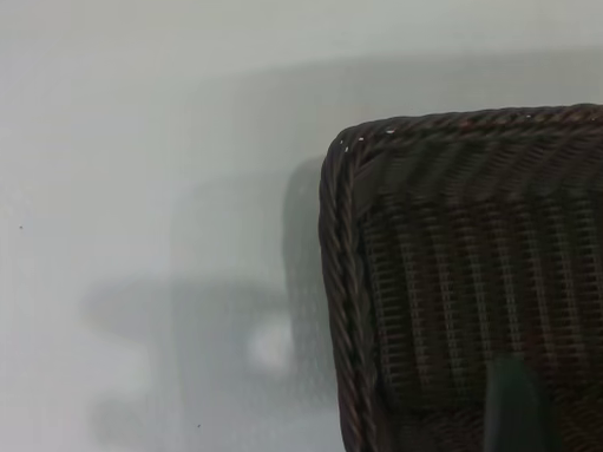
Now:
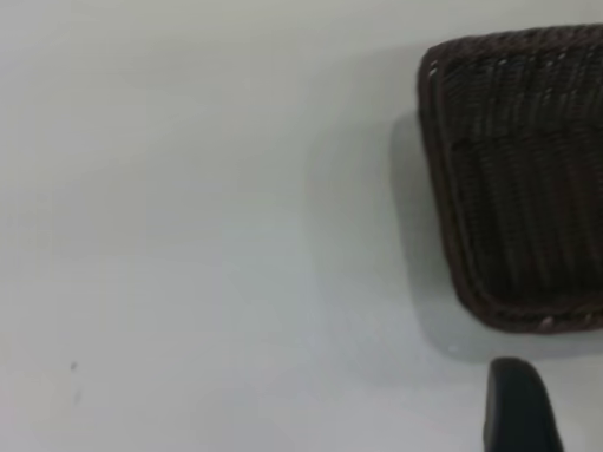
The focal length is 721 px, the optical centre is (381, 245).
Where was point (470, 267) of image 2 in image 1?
[375, 438]
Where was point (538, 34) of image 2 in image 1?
[483, 120]
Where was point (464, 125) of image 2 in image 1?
[380, 193]
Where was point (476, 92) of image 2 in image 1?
[397, 170]
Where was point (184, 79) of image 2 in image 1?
[8, 100]
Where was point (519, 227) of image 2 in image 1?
[437, 324]
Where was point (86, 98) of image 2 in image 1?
out of view
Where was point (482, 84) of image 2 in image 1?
[406, 164]
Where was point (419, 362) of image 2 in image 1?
out of view
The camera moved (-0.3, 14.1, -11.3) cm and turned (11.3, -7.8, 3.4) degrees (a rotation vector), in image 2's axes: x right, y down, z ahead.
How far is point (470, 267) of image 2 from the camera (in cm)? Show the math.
Match in image 1: (375, 438)
Lens distortion: small
Corrected for the turn = (375, 438) rotated by (-11.3, 7.8, -3.4) degrees = (494, 601)
Shift in y = 601 − 267 = 334 px
Pixels from centre = 601 − 245 = 356 px
Depth = (focal length × move down − pixels from centre × move ahead) ÷ shift = (721 × 14.1 − 356 × (-11.3)) ÷ 334 = (10166.1 − (-4022.8)) ÷ 334 = 14188.9 ÷ 334 = 42.5 cm
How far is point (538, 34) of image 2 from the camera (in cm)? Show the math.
Match in image 1: (483, 120)
Lens distortion: small
Corrected for the turn = (483, 120) rotated by (-11.3, 7.8, -3.4) degrees = (580, 253)
Shift in y = 253 − 34 = 219 px
Pixels from centre = 253 − 245 = 8 px
Depth = (focal length × move down − pixels from centre × move ahead) ÷ shift = (721 × 14.1 − 8 × (-11.3)) ÷ 219 = (10166.1 − (-90.4)) ÷ 219 = 10256.5 ÷ 219 = 46.8 cm
